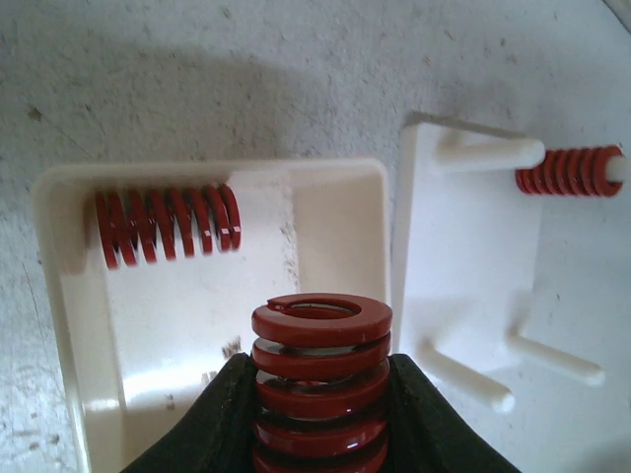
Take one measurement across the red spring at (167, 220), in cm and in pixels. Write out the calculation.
Actual size ≈ 5.1 cm
Opposite edges: (100, 231), (237, 209)
Size in pixels = √((237 − 100)² + (231 − 209)²) = 139 px
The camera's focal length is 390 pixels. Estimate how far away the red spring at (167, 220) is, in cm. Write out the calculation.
Depth = focal length × actual size / size in pixels = 390 × 5.1 / 139 = 14.3 cm
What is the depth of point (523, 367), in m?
0.31
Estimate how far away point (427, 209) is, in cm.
22.7
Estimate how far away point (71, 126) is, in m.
0.15
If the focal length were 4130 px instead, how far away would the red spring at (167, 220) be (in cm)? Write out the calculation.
Depth = focal length × actual size / size in pixels = 4130 × 5.1 / 139 = 151.5 cm
